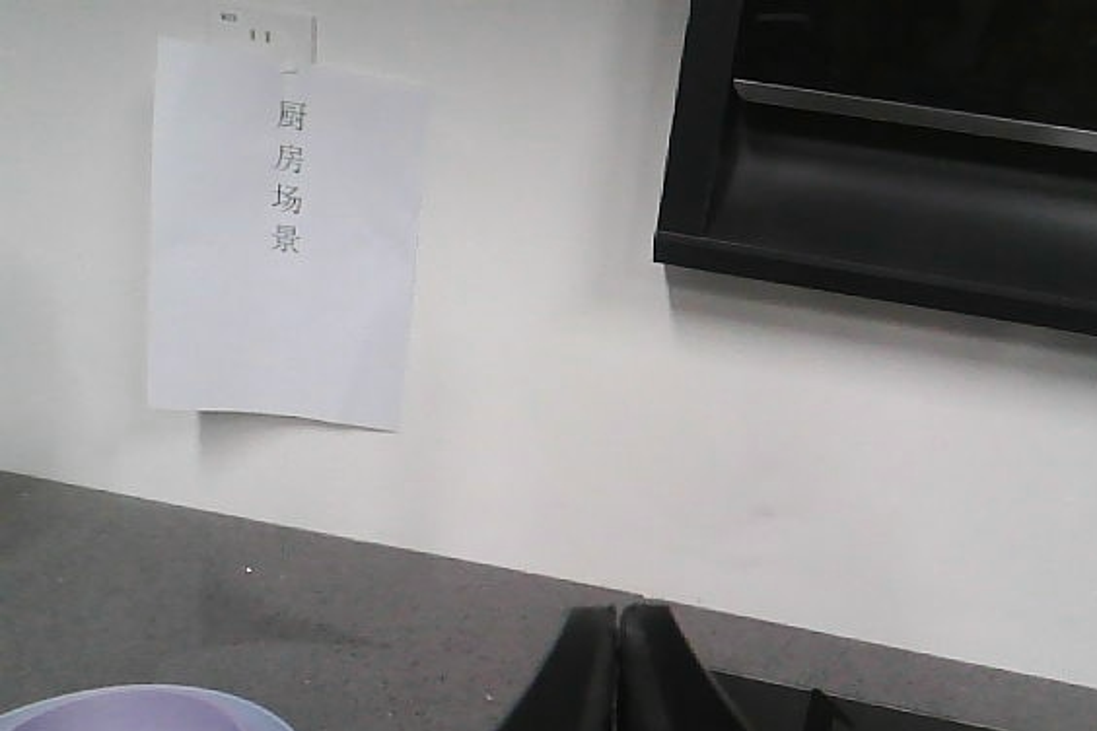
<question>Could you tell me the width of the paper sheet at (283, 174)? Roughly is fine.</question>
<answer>20 centimetres</answer>
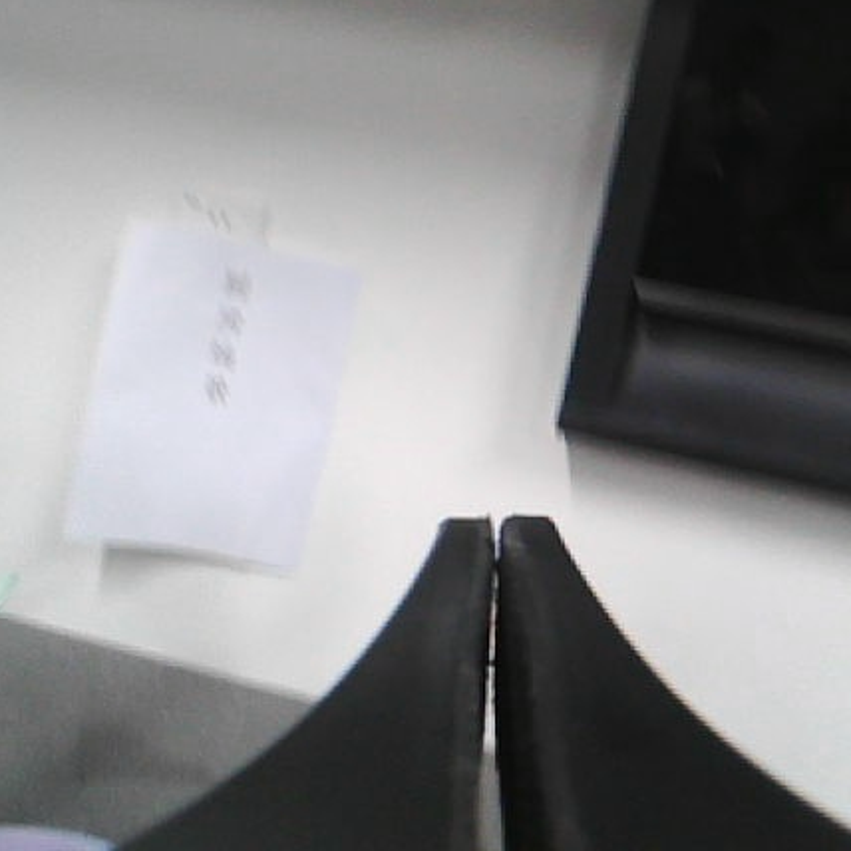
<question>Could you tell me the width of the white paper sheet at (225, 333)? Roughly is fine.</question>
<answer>20 centimetres</answer>
